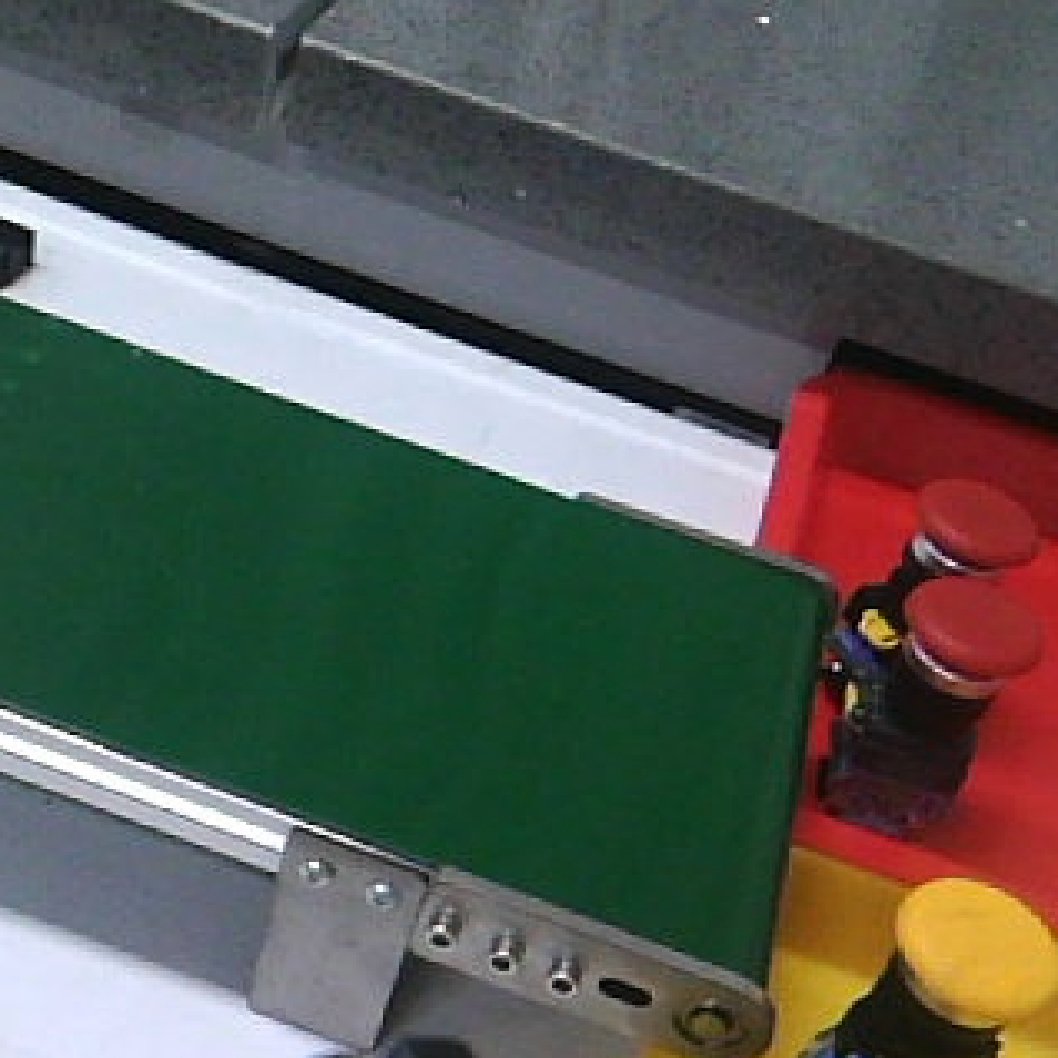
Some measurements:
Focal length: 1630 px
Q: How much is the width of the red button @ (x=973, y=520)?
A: I'd put it at 3.3 centimeters.
